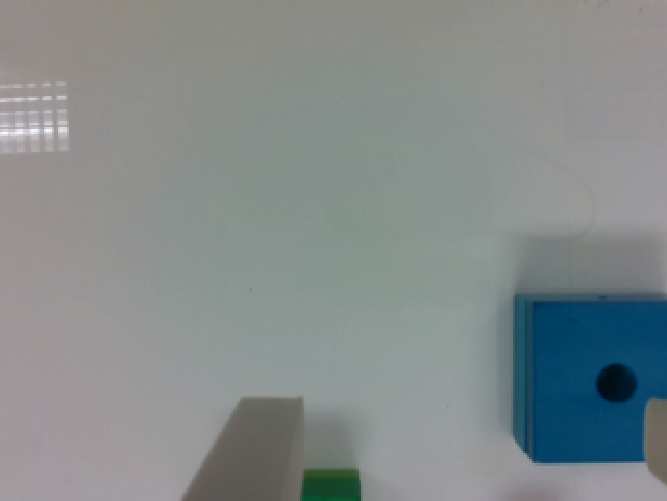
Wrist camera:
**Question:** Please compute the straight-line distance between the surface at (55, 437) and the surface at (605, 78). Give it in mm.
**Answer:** Approx. 304 mm

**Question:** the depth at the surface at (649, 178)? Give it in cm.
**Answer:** Approx. 29.5 cm

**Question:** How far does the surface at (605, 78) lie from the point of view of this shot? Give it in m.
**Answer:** Approx. 0.293 m

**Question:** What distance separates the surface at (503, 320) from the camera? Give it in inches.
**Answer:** Approx. 11.7 in

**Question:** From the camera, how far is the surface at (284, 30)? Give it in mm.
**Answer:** Approx. 293 mm

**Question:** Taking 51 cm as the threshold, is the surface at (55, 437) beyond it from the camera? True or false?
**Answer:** False

